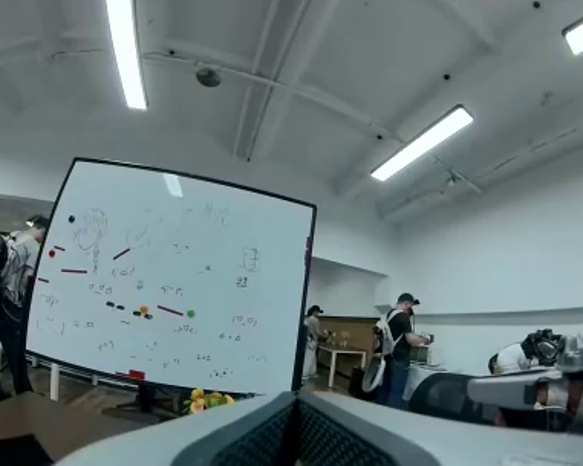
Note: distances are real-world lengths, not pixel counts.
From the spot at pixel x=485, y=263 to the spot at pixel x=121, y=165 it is 3.696 m.
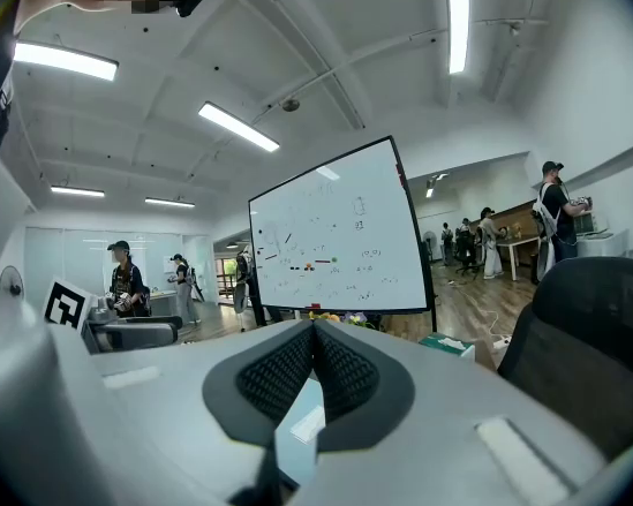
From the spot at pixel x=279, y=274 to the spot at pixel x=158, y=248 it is 5.175 m.
